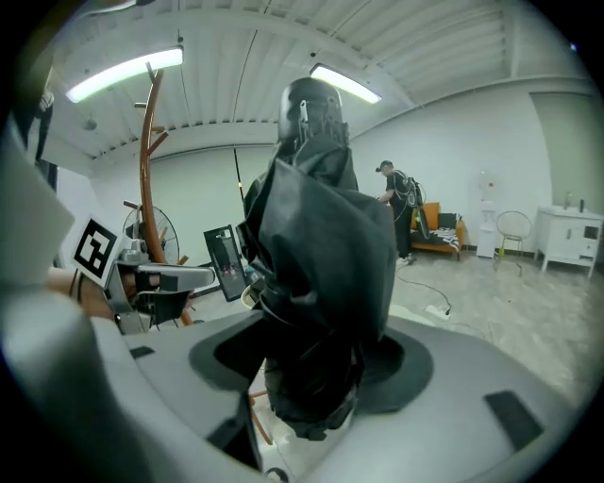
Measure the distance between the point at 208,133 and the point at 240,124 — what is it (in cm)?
58.3

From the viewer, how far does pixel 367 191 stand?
3.139 meters

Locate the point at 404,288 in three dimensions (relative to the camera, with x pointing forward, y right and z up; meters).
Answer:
(1.429, 1.116, -0.558)

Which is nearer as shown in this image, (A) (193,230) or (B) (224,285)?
(B) (224,285)

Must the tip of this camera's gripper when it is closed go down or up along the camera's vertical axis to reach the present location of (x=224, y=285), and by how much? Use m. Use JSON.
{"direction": "down", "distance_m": 0.571}

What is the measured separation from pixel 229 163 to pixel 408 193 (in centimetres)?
296.0

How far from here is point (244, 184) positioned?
2446 millimetres

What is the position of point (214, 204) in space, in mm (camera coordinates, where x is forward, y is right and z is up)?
(2239, -1685, 651)

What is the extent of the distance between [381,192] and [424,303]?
2.480 metres

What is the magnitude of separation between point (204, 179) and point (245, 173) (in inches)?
30.35

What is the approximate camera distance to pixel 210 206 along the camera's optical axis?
2.207m

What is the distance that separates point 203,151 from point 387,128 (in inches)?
141.68

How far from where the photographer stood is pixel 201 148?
6.299 feet

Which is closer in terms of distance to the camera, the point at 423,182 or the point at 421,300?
the point at 421,300

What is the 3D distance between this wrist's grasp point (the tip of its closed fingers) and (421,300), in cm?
166.6

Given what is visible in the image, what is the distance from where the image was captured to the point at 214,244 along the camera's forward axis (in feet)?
5.446

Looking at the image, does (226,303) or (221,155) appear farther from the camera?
(221,155)

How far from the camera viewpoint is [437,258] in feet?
5.848

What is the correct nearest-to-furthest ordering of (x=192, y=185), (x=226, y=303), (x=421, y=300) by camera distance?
(x=421, y=300) → (x=226, y=303) → (x=192, y=185)

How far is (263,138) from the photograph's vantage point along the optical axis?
2.288m

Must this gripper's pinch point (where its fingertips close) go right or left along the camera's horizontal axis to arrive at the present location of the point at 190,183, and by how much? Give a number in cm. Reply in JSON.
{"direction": "left", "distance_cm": 205.6}

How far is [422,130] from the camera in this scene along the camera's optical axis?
1734 mm

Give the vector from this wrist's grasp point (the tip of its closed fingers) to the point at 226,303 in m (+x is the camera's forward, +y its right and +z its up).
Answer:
(1.635, -1.140, -0.832)

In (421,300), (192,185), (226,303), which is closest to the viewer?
(421,300)

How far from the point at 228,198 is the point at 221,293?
167.2 centimetres

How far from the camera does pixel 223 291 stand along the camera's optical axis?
1.742m

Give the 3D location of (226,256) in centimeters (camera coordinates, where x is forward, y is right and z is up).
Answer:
(174.6, -110.9, -21.1)
